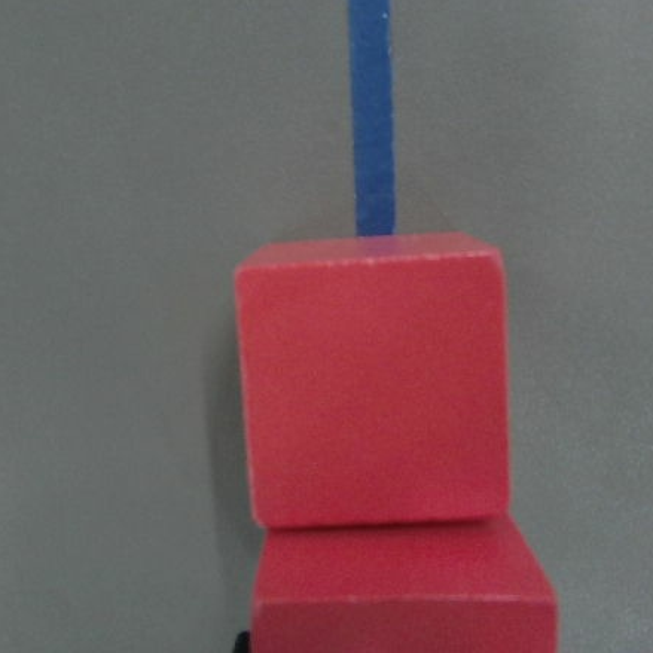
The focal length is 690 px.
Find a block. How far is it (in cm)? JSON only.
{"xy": [371, 336], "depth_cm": 12.4}
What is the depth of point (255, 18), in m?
0.164
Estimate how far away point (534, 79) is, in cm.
16.4
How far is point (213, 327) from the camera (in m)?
0.176
